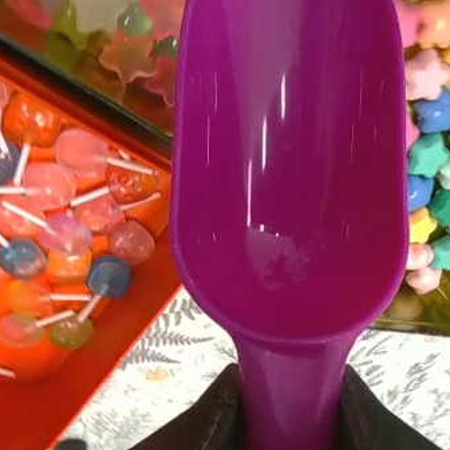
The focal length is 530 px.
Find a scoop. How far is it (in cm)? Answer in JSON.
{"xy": [288, 202], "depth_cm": 10.6}
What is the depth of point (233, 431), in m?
0.099
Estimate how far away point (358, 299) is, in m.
0.104
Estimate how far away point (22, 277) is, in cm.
26.2
